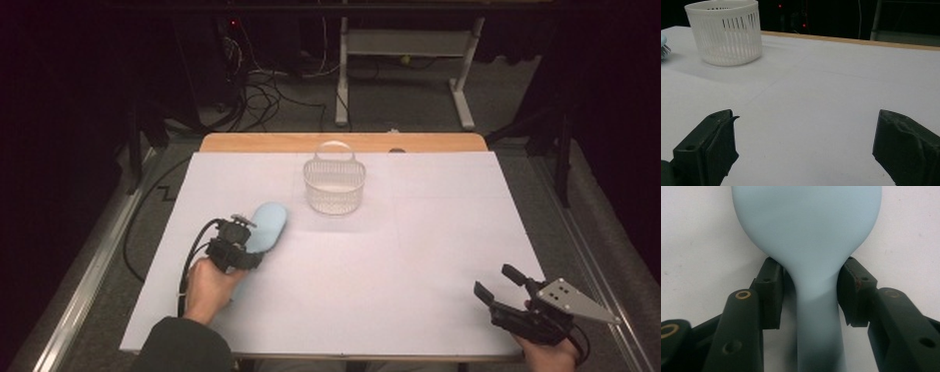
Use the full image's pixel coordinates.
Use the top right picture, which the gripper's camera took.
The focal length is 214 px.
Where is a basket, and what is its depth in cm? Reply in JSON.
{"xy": [725, 33], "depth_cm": 34.1}
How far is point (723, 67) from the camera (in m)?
0.381
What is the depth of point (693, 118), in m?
0.258
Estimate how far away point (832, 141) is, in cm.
21.2
